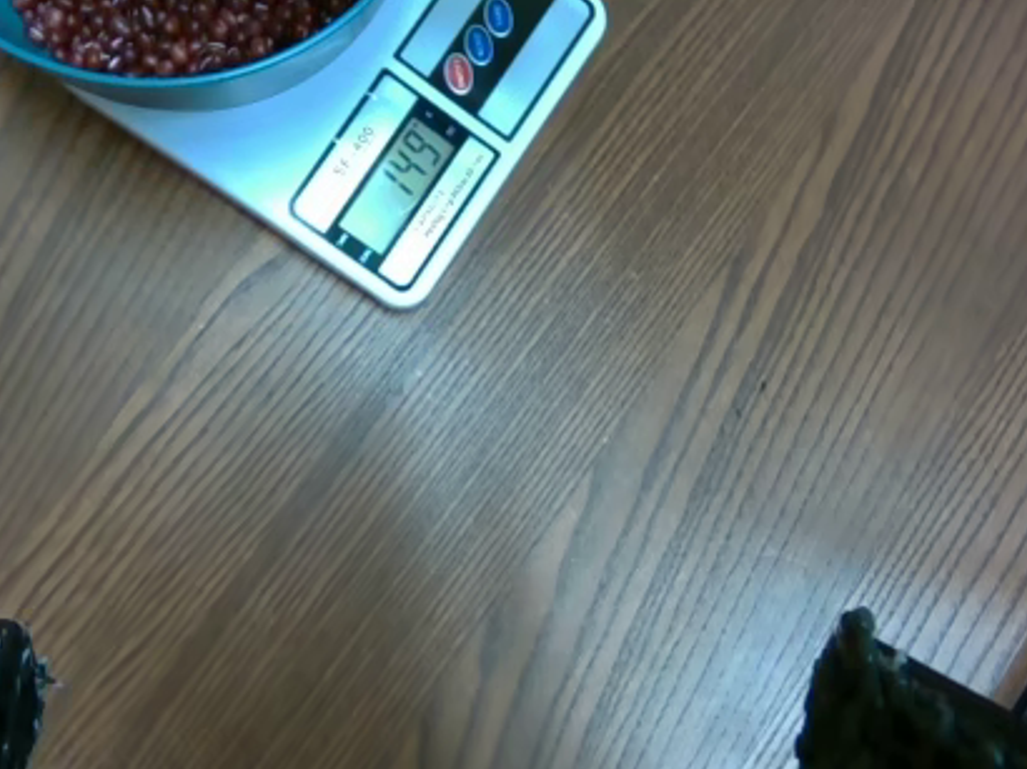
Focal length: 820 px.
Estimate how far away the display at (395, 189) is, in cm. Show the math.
True size ≈ 5.1 cm
Opposite edges: (362, 239), (434, 131)
Size in pixels = √((434 - 362)² + (239 - 131)²) = 130 px
Distance = focal length × true size / size in pixels = 820 × 5.1 / 130 = 32.2 cm
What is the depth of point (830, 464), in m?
0.341
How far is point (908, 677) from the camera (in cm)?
7.8
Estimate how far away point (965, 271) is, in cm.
35.1
